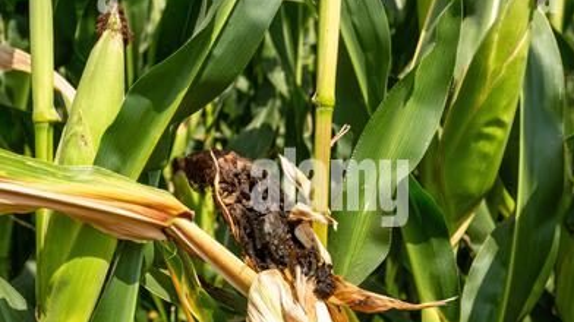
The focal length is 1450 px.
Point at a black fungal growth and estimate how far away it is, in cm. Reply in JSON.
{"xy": [255, 223], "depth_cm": 110.6}
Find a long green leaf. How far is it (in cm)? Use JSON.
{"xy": [538, 167], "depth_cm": 124.8}
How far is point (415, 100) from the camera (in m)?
1.16
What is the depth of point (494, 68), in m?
1.20
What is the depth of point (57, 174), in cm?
105.9
